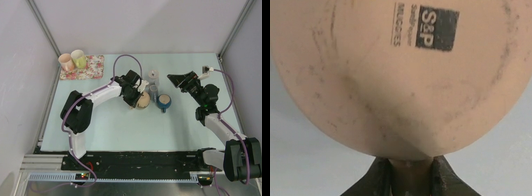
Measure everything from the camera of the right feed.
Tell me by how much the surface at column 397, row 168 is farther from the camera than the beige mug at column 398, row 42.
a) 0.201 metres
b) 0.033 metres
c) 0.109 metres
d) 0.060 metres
b)

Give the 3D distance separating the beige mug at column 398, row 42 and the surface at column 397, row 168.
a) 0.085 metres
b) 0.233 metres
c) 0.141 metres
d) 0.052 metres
d)

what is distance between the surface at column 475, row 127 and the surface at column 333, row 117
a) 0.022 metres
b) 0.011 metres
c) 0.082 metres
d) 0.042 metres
d)

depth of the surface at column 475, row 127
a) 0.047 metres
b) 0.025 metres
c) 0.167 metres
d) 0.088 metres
d)

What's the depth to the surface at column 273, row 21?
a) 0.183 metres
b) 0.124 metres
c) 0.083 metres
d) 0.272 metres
c)

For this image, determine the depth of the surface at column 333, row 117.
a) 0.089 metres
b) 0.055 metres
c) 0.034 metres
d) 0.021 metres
a)

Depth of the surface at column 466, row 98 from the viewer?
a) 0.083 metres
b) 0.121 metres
a)

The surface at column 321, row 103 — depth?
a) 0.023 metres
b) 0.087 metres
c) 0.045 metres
b)

